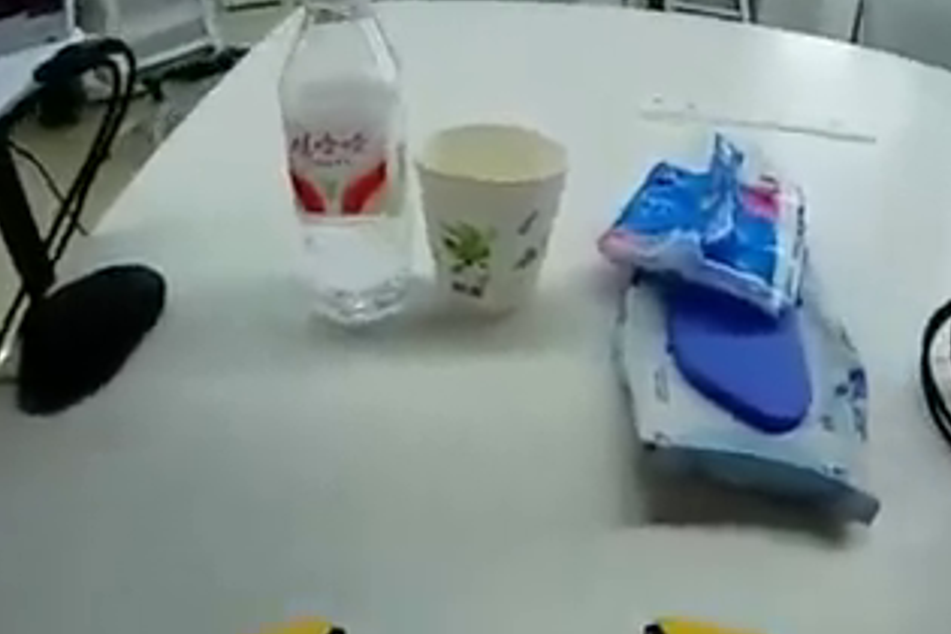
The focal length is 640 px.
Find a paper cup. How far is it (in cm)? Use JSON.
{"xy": [493, 212], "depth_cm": 27.9}
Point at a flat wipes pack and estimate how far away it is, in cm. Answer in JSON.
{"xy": [741, 387], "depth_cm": 27.5}
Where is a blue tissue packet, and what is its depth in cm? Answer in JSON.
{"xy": [714, 227], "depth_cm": 31.8}
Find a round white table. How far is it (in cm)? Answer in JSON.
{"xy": [418, 538], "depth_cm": 22.8}
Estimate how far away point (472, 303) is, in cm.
31.6
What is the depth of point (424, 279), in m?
0.352
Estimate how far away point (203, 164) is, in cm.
47.3
